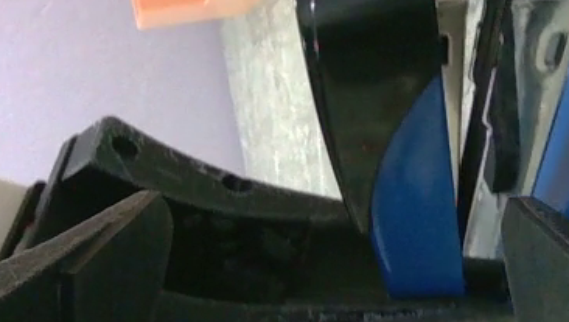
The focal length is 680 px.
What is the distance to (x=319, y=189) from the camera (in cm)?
44.8

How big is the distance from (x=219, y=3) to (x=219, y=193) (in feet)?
1.100

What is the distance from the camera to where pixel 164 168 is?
18.9cm

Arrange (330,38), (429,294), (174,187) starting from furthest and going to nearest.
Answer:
(174,187), (429,294), (330,38)

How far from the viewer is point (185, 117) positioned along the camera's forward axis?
0.752 meters

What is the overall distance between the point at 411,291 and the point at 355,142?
0.057m

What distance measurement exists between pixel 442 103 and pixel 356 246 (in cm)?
8.2

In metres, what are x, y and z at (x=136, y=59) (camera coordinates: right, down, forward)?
(-0.156, -0.108, 0.737)

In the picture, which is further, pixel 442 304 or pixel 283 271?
pixel 283 271

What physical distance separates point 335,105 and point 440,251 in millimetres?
49

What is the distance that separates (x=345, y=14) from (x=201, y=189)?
9.5 cm

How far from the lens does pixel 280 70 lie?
48.8 centimetres

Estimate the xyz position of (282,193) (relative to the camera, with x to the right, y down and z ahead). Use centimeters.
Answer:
(0.0, 0.9, 19.7)

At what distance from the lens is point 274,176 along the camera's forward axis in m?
0.601

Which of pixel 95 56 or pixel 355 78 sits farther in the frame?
pixel 95 56

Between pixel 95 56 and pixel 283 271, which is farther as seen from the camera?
pixel 95 56

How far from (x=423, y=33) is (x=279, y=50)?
15.01 inches

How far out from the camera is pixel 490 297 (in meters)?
0.167

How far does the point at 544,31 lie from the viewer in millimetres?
120

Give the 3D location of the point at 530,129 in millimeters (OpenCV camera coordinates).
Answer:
(51, -6, 133)

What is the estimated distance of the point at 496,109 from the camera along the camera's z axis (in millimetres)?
131

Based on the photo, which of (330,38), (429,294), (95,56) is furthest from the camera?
(95,56)

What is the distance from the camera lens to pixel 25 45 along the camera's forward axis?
28.16 inches
